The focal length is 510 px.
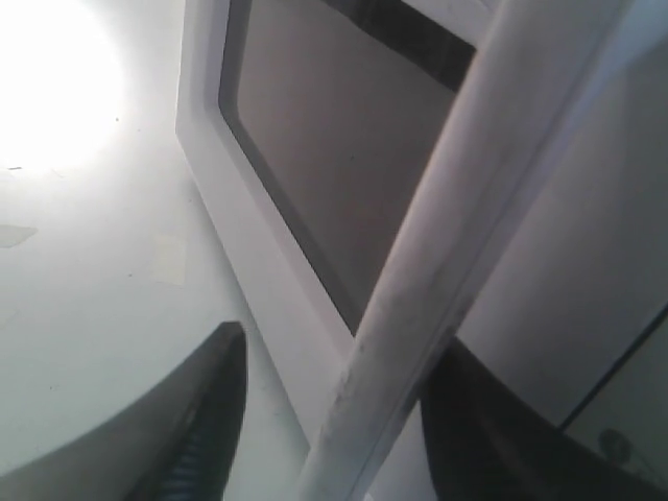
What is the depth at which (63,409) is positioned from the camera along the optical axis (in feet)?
0.57

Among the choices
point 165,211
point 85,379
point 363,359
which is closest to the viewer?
point 363,359

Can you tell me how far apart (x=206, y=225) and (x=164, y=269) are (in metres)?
0.04

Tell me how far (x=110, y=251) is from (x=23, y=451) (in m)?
0.10

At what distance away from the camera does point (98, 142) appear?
30.3 cm

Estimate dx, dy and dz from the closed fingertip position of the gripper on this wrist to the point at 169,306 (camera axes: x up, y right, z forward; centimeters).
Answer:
(0.0, -6.9, 9.9)

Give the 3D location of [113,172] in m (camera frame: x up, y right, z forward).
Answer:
(0.032, -0.120, 0.283)

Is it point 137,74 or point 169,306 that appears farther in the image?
point 137,74

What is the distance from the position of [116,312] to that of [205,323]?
0.116 ft

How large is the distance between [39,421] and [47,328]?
0.04 meters

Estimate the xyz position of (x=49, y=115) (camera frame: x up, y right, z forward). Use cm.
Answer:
(7.0, -17.2, 31.5)

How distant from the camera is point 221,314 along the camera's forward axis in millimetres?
221

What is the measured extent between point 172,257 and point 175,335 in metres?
0.05

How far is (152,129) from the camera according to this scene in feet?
1.09

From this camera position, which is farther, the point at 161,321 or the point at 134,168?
the point at 134,168

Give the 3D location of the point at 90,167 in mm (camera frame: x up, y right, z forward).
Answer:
(34, -132, 282)

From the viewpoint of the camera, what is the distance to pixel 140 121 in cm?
33.6

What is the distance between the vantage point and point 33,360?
0.610 ft

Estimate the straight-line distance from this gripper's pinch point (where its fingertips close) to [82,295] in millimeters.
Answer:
138

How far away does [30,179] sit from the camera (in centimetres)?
26.3

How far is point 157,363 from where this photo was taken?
0.644 ft

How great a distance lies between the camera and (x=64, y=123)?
0.31 metres

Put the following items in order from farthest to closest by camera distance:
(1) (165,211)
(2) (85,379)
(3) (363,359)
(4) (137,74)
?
(4) (137,74)
(1) (165,211)
(2) (85,379)
(3) (363,359)

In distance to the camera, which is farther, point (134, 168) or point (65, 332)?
point (134, 168)

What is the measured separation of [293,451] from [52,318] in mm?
167
